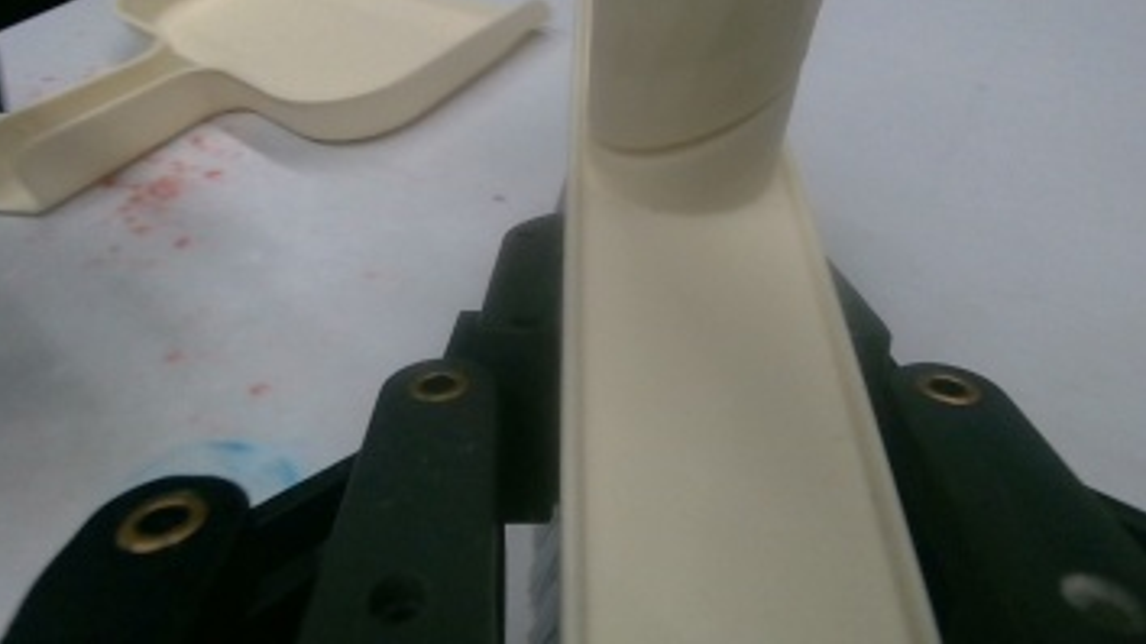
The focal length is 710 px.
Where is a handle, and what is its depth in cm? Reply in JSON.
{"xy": [59, 144], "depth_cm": 22.3}
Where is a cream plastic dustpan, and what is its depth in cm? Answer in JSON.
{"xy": [302, 37], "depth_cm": 29.0}
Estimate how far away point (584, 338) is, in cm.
8.0
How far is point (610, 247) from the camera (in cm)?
8.9
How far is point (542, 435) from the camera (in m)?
0.077
